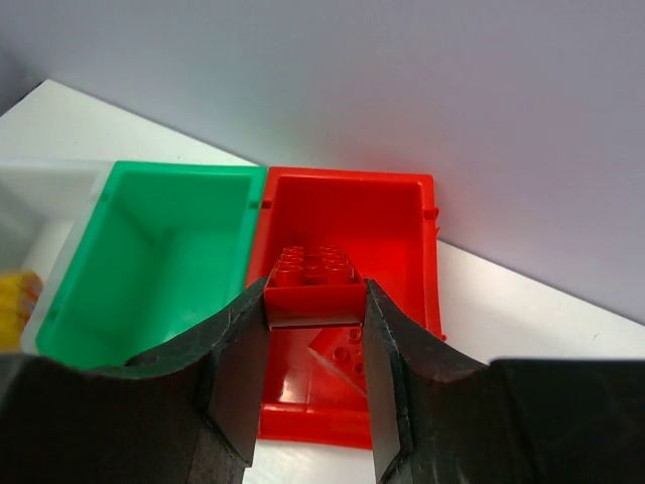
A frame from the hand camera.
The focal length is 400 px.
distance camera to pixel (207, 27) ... 10.8 inches
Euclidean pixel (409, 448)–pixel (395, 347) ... 0.9 inches
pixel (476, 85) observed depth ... 8.3 inches
